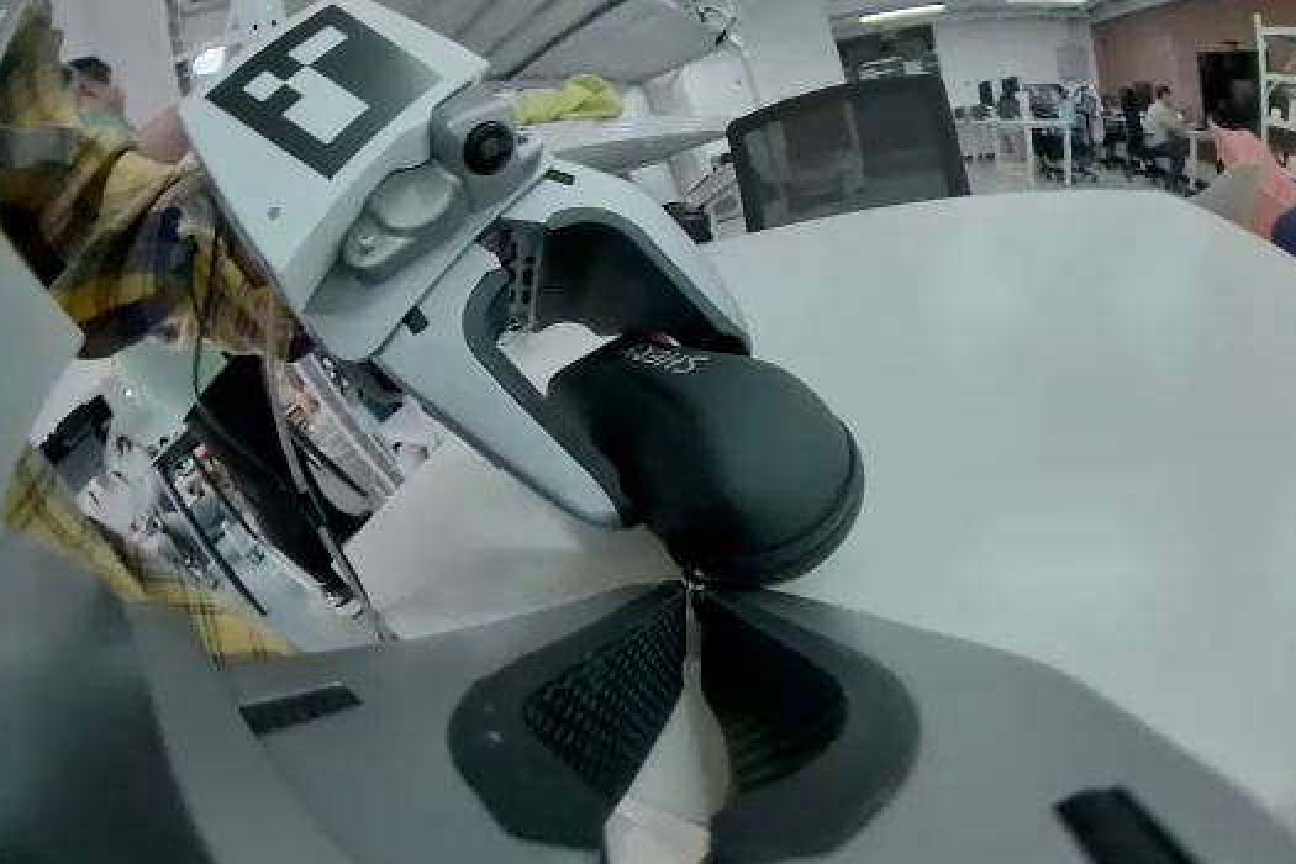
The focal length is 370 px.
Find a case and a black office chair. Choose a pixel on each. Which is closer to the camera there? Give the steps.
Case: at (722, 448), depth ≈ 10.9 cm
Black office chair: at (843, 151), depth ≈ 67.9 cm
Comparison: 10.9 < 67.9
Closer: case
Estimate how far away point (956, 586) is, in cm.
9.6
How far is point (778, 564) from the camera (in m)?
0.099
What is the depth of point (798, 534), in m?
0.099
